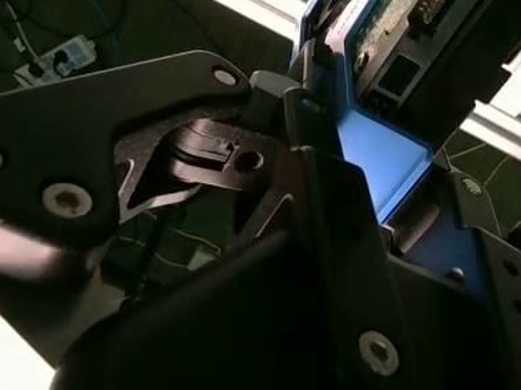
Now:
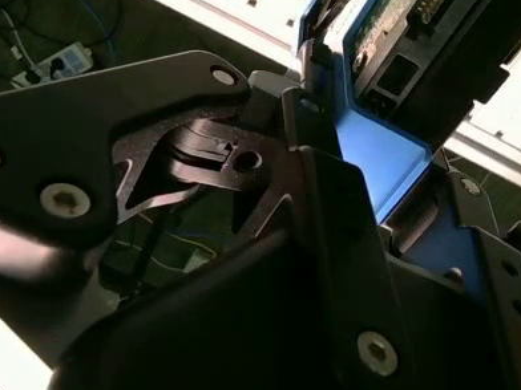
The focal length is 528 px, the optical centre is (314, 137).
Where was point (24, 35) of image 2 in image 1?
[27, 27]
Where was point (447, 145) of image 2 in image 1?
[465, 128]
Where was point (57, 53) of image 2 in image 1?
[60, 46]
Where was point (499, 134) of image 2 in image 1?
[519, 116]
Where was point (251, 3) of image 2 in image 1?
out of view
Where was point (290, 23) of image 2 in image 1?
out of view
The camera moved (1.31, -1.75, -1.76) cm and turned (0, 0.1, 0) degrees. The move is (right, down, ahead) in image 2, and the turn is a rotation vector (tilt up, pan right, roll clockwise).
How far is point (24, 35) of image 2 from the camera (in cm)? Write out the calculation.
In image 1: (27, 27)
Lens distortion: small
With the camera's turn undone = (27, 27) rotated by (0, -0.1, 0) degrees = (26, 27)
Disparity in y = 27 - 35 = -8 px, too small to triangulate
Estimated depth ~ 137.5 cm
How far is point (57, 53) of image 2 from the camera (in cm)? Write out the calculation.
In image 1: (60, 46)
Lens distortion: small
With the camera's turn undone = (60, 46) rotated by (0, -0.1, 0) degrees = (59, 46)
Disparity in y = 46 - 53 = -7 px, too small to triangulate
Estimated depth ~ 139.3 cm
